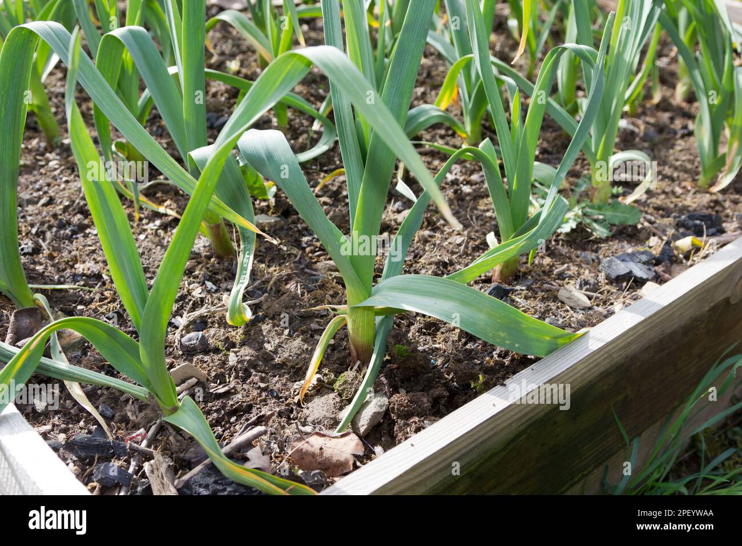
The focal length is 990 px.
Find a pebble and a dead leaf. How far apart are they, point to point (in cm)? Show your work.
Pebble: pixel (630, 266), depth: about 94.2 cm
Dead leaf: pixel (327, 452), depth: about 74.1 cm
Gap in the image plane: about 31.2 cm
Depth gap = 94.2 - 74.1 = 20.1 cm
Straight-line distance = sqrt(gap in the image plane^2 + depth gap^2) = sqrt(31.2^2 + 20.1^2) = 37.1 cm
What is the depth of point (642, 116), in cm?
126.4
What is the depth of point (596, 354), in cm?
79.4
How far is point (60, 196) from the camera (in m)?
1.054
